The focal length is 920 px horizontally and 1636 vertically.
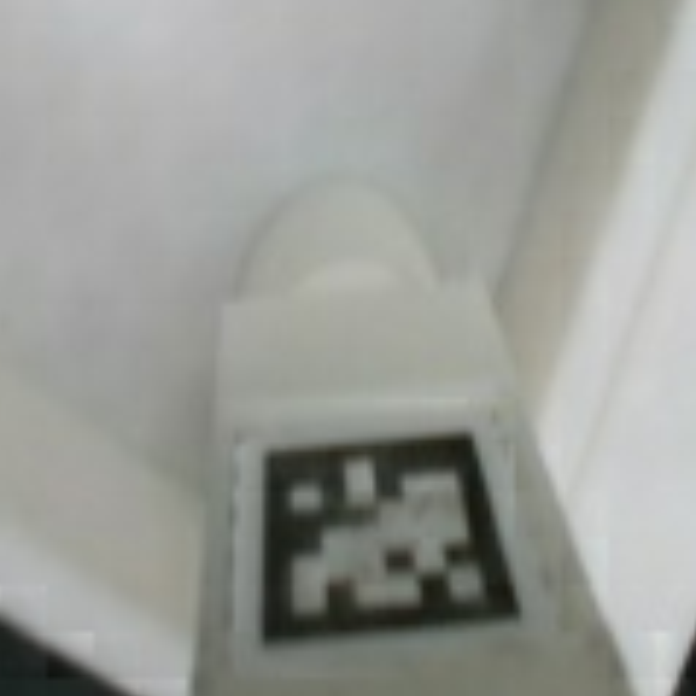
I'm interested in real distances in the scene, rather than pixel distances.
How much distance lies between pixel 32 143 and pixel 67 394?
2.1cm

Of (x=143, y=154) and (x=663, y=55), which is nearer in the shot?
(x=663, y=55)

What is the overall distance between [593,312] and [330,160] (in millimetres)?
40

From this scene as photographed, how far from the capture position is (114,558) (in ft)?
0.39

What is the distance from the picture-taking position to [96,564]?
0.11m

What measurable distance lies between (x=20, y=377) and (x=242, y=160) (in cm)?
3.7

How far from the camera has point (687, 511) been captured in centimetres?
11.5

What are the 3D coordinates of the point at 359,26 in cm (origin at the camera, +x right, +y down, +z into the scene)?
(0.2, -2.5, 12.8)

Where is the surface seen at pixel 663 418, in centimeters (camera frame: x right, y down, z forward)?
(3.8, 0.5, 11.3)

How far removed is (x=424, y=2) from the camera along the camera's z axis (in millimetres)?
128

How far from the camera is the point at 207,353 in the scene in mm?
135

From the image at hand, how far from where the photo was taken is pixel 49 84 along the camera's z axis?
4.97 inches

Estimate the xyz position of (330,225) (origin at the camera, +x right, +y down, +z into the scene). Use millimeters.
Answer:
(-2, -9, 127)

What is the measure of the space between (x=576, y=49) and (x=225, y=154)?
1.94 inches

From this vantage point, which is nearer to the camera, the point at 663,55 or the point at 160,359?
the point at 663,55

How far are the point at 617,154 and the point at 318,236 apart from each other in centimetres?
4.0

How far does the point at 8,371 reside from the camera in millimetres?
132

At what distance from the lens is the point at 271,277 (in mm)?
127

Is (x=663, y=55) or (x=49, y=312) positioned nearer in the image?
(x=663, y=55)

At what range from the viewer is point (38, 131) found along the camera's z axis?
5.01 inches
